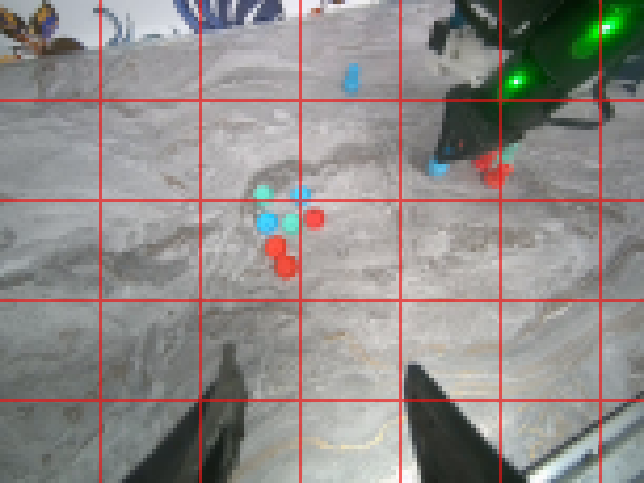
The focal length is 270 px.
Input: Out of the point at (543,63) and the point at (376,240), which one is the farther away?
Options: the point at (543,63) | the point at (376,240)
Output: the point at (376,240)
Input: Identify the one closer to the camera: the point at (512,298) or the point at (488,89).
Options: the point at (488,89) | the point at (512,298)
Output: the point at (488,89)
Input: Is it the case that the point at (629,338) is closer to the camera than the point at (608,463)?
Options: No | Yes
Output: No
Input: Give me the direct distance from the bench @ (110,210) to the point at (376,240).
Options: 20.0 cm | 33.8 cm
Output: 33.8 cm
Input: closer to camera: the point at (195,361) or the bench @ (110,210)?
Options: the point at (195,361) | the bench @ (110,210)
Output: the point at (195,361)
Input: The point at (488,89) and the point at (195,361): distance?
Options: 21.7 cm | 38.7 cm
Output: 38.7 cm
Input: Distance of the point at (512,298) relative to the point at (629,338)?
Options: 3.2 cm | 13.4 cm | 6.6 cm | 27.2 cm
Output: 13.4 cm
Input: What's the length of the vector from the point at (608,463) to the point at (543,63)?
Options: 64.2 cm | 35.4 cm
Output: 35.4 cm
